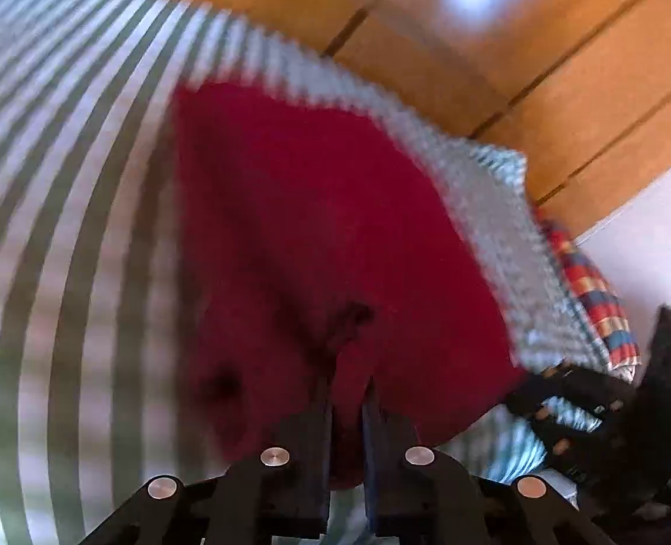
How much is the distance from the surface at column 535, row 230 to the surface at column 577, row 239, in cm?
approx 66.5 cm
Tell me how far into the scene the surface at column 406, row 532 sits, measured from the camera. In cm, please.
About 6.1 cm from the camera.
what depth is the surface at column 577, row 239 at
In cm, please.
I'd say 119.6 cm.
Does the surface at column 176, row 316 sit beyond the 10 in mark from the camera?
No
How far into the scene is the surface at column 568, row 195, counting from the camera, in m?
Roughly 0.979 m.
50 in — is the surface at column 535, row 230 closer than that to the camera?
Yes
